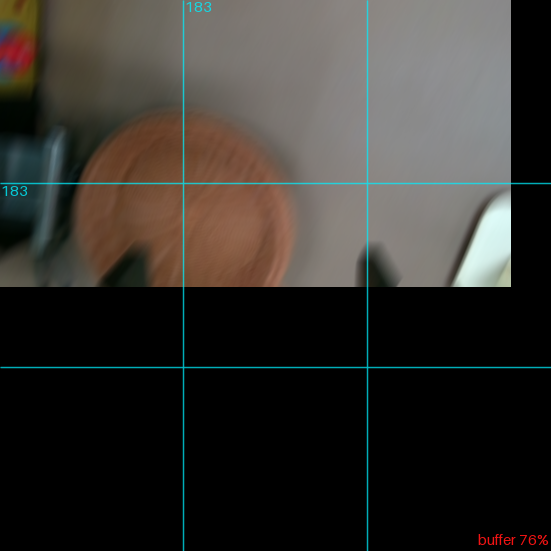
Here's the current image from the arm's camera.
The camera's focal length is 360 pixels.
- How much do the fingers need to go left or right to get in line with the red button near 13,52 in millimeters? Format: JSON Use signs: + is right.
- {"right_mm": -304}
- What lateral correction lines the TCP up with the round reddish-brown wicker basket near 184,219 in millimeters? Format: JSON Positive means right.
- {"right_mm": -124}
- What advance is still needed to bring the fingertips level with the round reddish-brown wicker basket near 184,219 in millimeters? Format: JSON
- {"result_mm": 322}
